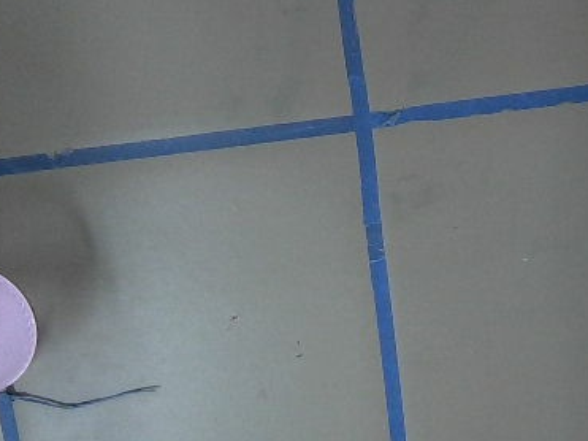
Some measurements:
point (140, 94) observed depth: 17.9 inches.
true distance point (306, 23) to point (205, 86): 2.8 inches.
sensor-to-point (450, 194) distance: 17.6 inches.
point (430, 354) depth from viewpoint: 18.0 inches.
point (311, 435) / point (103, 253) distance: 6.9 inches.
point (103, 253) depth: 18.4 inches.
point (306, 23) camera depth: 17.4 inches.
point (205, 86) z-depth: 17.8 inches.
